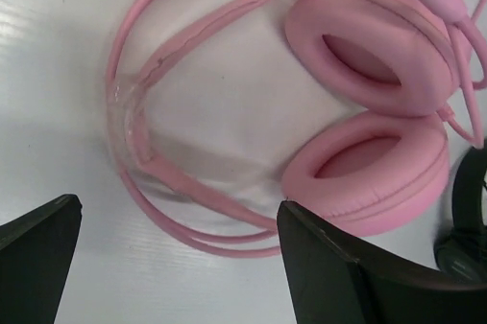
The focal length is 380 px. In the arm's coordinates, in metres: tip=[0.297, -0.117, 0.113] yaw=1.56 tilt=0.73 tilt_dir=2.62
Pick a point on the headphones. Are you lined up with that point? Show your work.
Headphones: at (385, 35)
Going straight down, the gripper lands at: (119, 152)
Error right in the picture ≈ 0.119 m
Error up in the picture ≈ 0.069 m
Picture right, in the arm's axes = (cos(yaw), sin(yaw)) = (cos(1.56), sin(1.56)) = (0.011, 1.000)
Picture up, in the arm's axes = (-sin(yaw), cos(yaw)) = (-1.000, 0.011)
Move = error right · picture right + error up · picture up = 0.119 · (0.011, 1.000) + 0.069 · (-1.000, 0.011) = (-0.068, 0.120) m
Target = tip + move = (0.297, -0.117) + (-0.068, 0.120) = (0.229, 0.003) m
Distance to move = √((-0.068)² + 0.120²) = 0.138 m
Lined up (within 0.02 m)? 0.138 ≥ 0.02, so no
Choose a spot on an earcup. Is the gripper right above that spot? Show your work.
Earcup: at (372, 172)
Going straight down, the gripper lands at: (119, 152)
Error right in the picture ≈ 0.128 m
Error up in the picture ≈ -0.006 m
Picture right, in the arm's axes = (cos(yaw), sin(yaw)) = (cos(1.56), sin(1.56)) = (0.011, 1.000)
Picture up, in the arm's axes = (-sin(yaw), cos(yaw)) = (-1.000, 0.011)
Move = error right · picture right + error up · picture up = 0.128 · (0.011, 1.000) + (-0.006) · (-1.000, 0.011) = (0.007, 0.128) m
Target = tip + move = (0.297, -0.117) + (0.007, 0.128) = (0.304, 0.011) m
Distance to move = √(0.007² + 0.128²) = 0.128 m
Lined up (within 0.02 m)? 0.128 ≥ 0.02, so no
